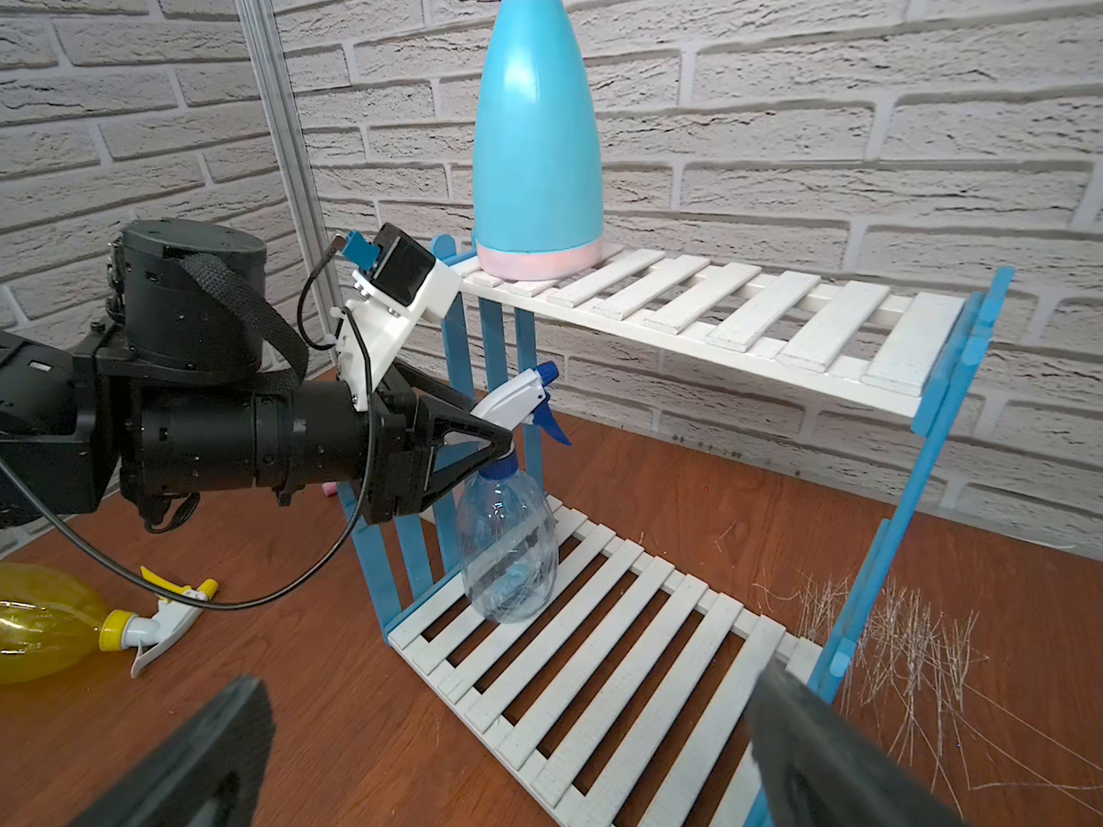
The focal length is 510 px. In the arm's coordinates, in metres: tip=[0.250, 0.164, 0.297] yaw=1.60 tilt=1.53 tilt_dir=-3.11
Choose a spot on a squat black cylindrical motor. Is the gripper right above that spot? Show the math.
Squat black cylindrical motor: at (192, 285)
Going straight down, the gripper lands: below the picture
Gap right in the picture ≈ -0.139 m
Gap up in the picture ≈ 0.159 m
Picture right, in the arm's axes = (cos(yaw), sin(yaw)) = (cos(1.60), sin(1.60)) = (-0.029, 1.000)
Picture up, in the arm's axes = (-sin(yaw), cos(yaw)) = (-1.000, -0.029)
Move = gap right × picture right + gap up × picture up = -0.139 × (-0.029, 1.000) + 0.159 × (-1.000, -0.029) = (-0.155, -0.144) m
Target = tip + move = (0.250, 0.164) + (-0.155, -0.144) = (0.095, 0.020) m
Distance to move = √((-0.155)² + (-0.144)²) = 0.212 m
Lined up (within 0.02 m)? 0.212 ≥ 0.02, so no
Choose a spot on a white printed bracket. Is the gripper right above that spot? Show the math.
White printed bracket: at (392, 316)
Going straight down, the gripper lands: below the picture
Gap right in the picture ≈ -0.072 m
Gap up in the picture ≈ 0.214 m
Picture right, in the arm's axes = (cos(yaw), sin(yaw)) = (cos(1.60), sin(1.60)) = (-0.029, 1.000)
Picture up, in the arm's axes = (-sin(yaw), cos(yaw)) = (-1.000, -0.029)
Move = gap right × picture right + gap up × picture up = -0.072 × (-0.029, 1.000) + 0.214 × (-1.000, -0.029) = (-0.212, -0.078) m
Target = tip + move = (0.250, 0.164) + (-0.212, -0.078) = (0.038, 0.086) m
Distance to move = √((-0.212)² + (-0.078)²) = 0.226 m
Lined up (within 0.02 m)? 0.226 ≥ 0.02, so no
